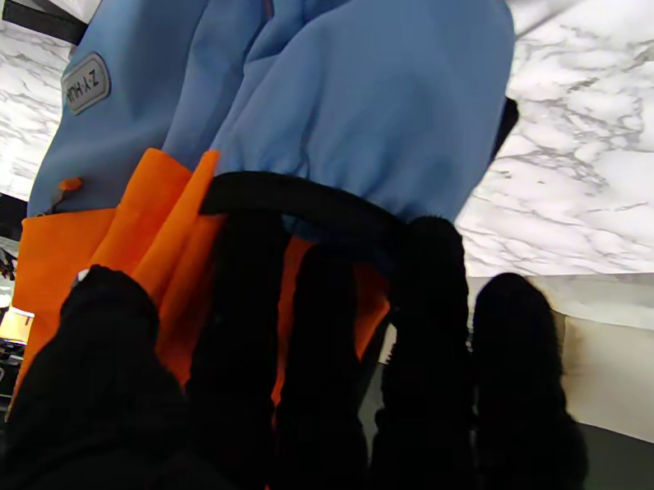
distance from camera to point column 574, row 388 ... 25 inches
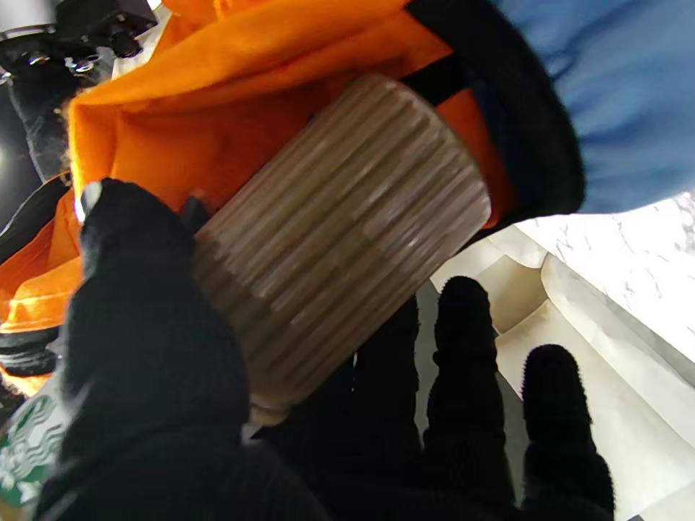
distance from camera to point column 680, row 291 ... 12 inches
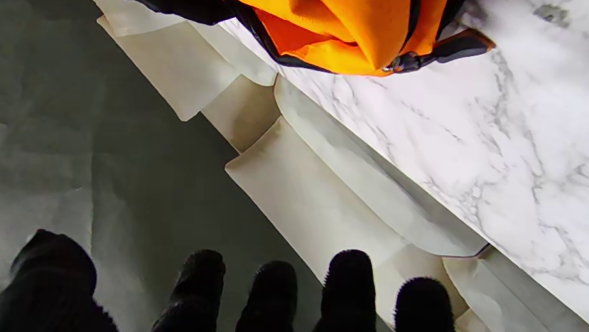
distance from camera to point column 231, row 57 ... 30 inches
